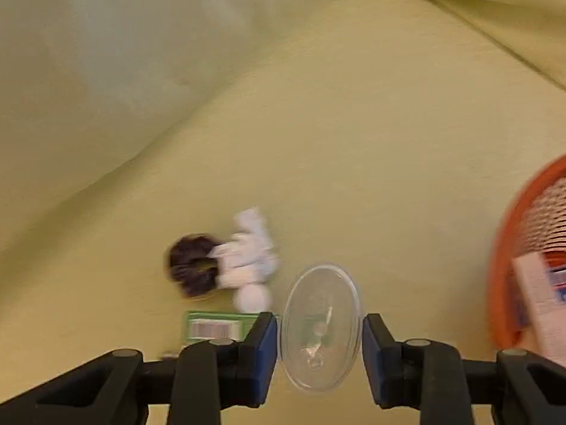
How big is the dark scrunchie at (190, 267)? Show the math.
Physical span ≈ 5.6 cm
Opposite edges: (189, 297), (195, 234)
Apparent span = √((195 − 189)² + (297 − 234)²) = 63 px
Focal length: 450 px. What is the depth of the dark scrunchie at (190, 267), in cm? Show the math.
Depth = focal length × physical span / apparent span = 450 × 5.6 / 63 = 40.0 cm
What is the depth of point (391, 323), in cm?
40.6
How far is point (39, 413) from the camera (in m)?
0.06
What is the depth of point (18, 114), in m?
0.27
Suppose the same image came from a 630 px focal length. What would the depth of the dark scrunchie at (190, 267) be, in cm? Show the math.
Depth = focal length × physical span / apparent span = 630 × 5.6 / 63 = 56.0 cm
